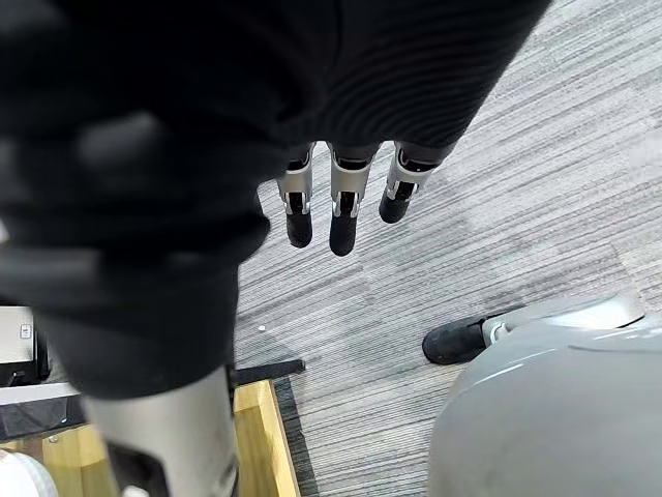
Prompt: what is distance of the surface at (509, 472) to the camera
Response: 10.3 cm

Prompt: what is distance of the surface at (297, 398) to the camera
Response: 62.2 cm

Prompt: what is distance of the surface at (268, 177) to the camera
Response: 6.0 cm

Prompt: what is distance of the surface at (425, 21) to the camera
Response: 5.0 cm

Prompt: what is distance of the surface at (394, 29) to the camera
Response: 5.1 cm

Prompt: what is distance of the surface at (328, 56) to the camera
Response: 5.3 cm

